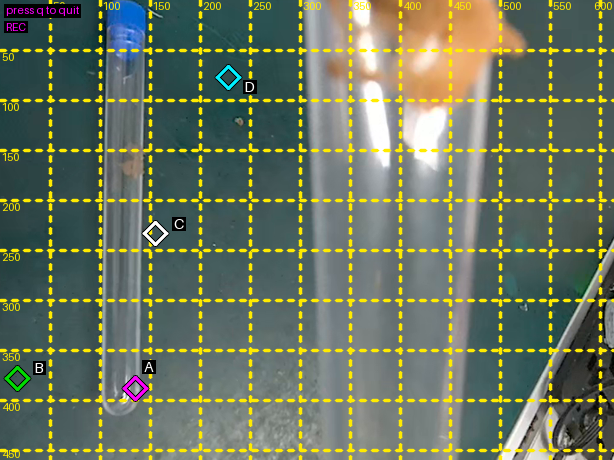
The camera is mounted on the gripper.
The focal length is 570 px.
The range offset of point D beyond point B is 7 cm.
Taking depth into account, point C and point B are 7 cm apart.
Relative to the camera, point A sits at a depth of 23 cm.
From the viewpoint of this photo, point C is 25 cm away.
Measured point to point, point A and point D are 14 cm apart.
